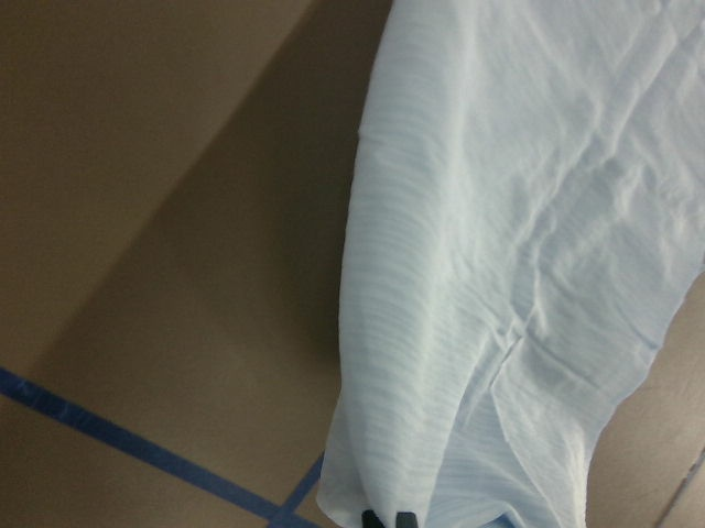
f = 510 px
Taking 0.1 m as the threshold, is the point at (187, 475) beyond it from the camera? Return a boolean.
true
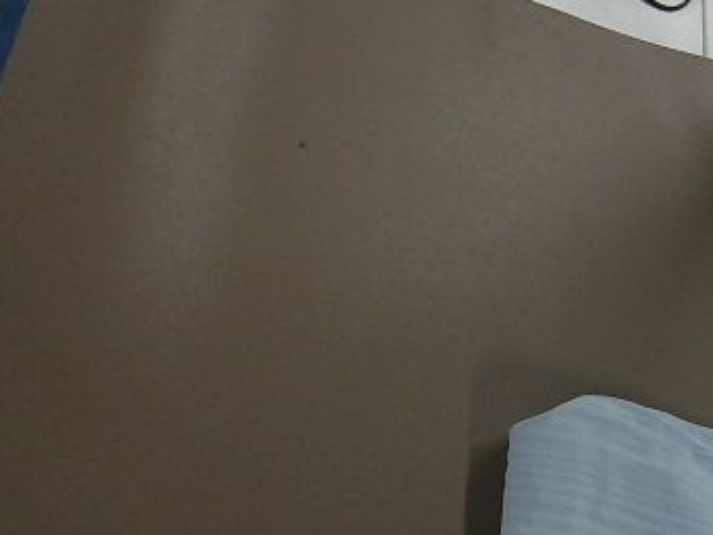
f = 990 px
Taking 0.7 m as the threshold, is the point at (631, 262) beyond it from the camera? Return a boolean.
false
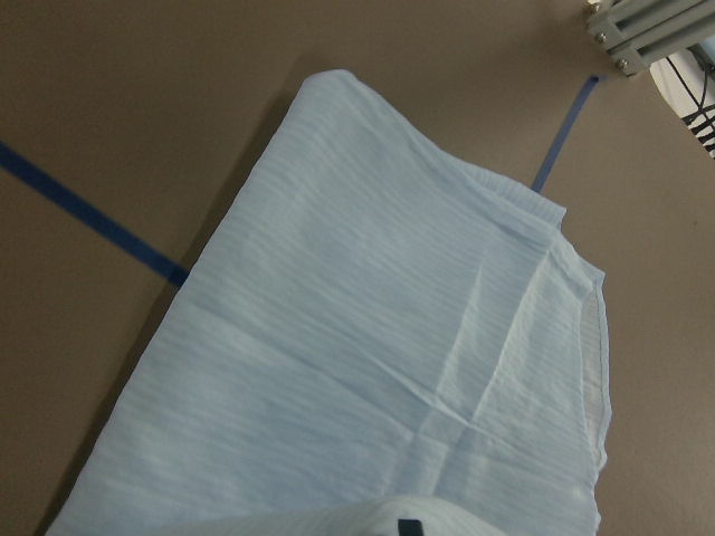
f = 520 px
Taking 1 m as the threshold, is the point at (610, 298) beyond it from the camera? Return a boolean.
false
